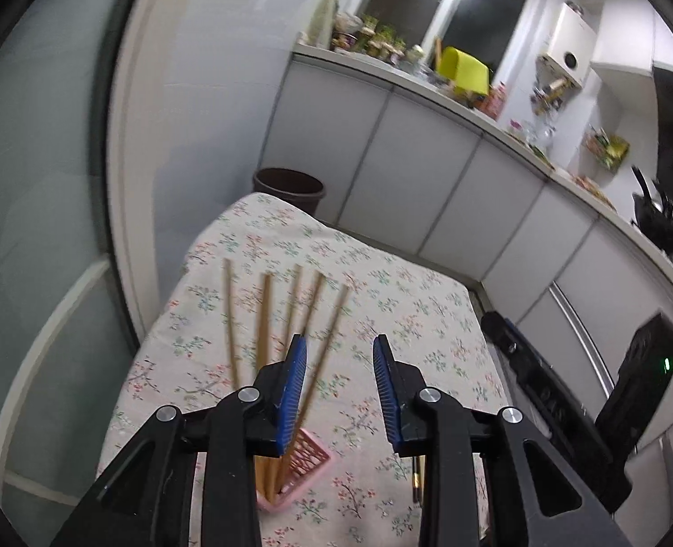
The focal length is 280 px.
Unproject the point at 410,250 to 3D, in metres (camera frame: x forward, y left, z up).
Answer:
(1.245, -0.344, 0.105)

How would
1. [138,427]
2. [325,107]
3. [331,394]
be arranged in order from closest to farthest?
1. [138,427]
2. [331,394]
3. [325,107]

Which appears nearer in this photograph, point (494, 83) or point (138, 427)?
point (138, 427)

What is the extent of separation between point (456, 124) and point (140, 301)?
3.678ft

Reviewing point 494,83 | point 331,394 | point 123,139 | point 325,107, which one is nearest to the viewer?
point 123,139

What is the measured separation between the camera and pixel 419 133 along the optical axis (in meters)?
0.931

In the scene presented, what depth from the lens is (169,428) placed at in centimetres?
5.8

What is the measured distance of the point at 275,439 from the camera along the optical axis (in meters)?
0.063

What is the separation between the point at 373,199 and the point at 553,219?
0.796m

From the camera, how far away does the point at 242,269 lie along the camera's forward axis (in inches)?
18.08

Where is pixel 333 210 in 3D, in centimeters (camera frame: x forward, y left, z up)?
(116.2, 1.3, 27.1)

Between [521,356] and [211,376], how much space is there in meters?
0.331

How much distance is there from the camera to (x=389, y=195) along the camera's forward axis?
1099 mm

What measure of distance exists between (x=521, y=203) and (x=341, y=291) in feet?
3.434

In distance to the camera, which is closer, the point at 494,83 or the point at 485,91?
the point at 485,91

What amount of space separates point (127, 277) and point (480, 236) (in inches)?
51.15

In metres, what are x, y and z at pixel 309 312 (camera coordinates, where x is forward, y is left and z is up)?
(0.445, 0.045, -0.064)

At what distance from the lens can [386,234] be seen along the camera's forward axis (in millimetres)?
1211

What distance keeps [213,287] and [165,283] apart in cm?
32.9

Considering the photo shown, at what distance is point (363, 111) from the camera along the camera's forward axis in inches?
35.62

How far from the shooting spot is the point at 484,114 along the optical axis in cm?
126.8

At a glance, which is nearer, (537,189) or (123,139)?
(123,139)

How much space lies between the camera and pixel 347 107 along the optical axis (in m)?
0.902
